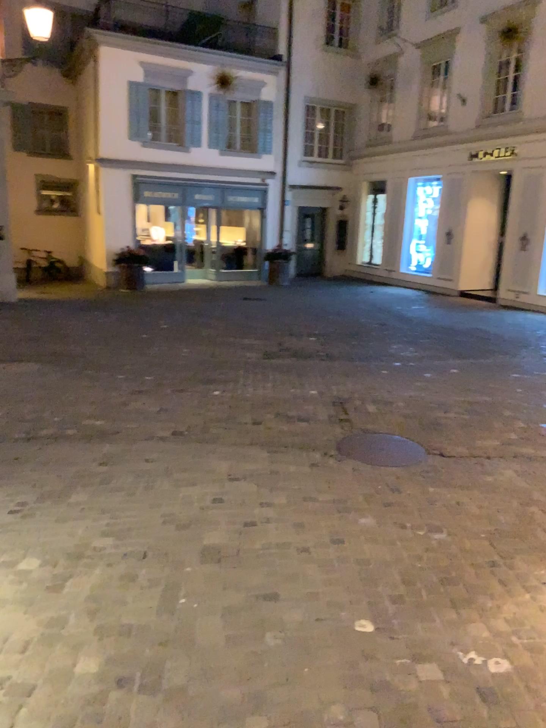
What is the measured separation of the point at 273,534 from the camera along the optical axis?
348 centimetres

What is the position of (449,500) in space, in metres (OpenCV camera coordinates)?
(1.18, 0.96, 4.01)

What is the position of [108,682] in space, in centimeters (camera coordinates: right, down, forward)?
(-62, 123, 228)

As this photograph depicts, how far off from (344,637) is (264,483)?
5.53ft

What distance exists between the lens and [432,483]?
4.28 metres

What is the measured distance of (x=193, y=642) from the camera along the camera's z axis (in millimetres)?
2518

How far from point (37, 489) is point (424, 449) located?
116 inches

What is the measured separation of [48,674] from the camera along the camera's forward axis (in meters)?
2.31

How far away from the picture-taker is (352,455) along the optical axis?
480 centimetres

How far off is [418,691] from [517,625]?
2.24 ft

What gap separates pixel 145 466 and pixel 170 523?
93 cm

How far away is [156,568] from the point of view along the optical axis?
3.07 metres

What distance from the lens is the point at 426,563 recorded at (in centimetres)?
320

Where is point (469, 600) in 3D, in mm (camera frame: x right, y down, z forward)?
(943, 1166, 2887)

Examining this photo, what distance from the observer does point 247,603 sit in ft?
9.22

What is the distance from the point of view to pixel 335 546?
11.1 ft
